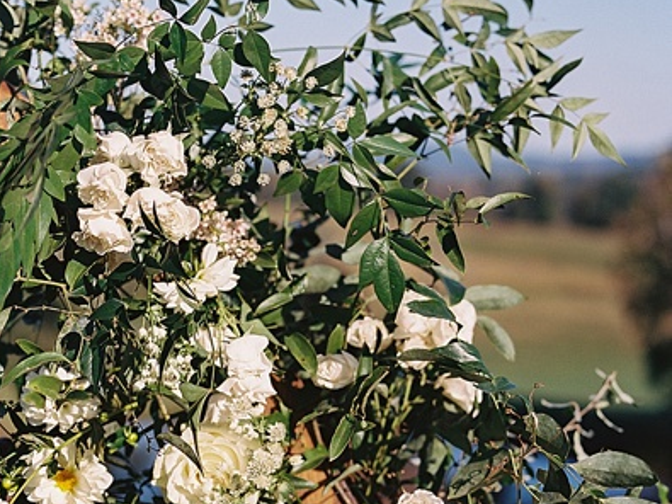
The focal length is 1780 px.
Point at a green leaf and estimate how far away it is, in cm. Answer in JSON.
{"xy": [383, 273], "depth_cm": 115.2}
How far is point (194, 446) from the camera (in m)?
1.24
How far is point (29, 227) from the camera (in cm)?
111.9
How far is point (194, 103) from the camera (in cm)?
126.6
